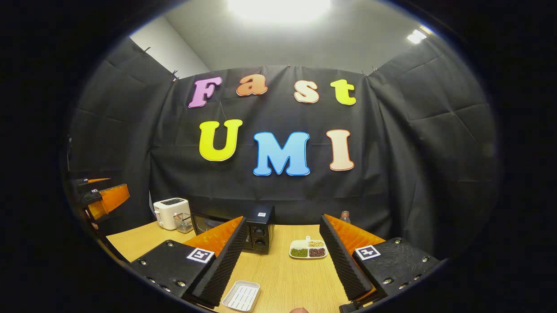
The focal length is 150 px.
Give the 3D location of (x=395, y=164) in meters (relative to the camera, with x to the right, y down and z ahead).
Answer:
(0.739, 0.053, 0.693)

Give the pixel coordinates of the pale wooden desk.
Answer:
(284, 280)

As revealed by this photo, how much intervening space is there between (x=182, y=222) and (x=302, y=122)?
3.093 feet

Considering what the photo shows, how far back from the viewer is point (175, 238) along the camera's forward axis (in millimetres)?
442

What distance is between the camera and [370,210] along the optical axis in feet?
2.374

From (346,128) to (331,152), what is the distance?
21.7 cm

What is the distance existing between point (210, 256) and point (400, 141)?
3.461ft

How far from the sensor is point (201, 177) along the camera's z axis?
86.1 centimetres

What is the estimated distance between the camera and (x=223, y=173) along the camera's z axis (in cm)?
86.1

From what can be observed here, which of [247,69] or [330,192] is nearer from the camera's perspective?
[330,192]

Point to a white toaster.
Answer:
[171,211]

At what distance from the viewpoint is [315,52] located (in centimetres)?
169.7

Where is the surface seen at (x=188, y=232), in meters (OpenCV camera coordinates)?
(-0.463, 0.440, 0.534)

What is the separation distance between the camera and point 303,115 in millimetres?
888

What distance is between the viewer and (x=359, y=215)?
0.731 m

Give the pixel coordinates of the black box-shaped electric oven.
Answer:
(256, 229)

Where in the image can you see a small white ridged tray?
(241, 295)

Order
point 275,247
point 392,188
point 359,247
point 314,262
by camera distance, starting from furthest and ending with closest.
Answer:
point 392,188
point 275,247
point 314,262
point 359,247

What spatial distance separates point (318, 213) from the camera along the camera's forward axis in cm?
77.0

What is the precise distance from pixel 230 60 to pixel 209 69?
0.471m

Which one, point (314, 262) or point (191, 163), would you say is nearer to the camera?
point (314, 262)
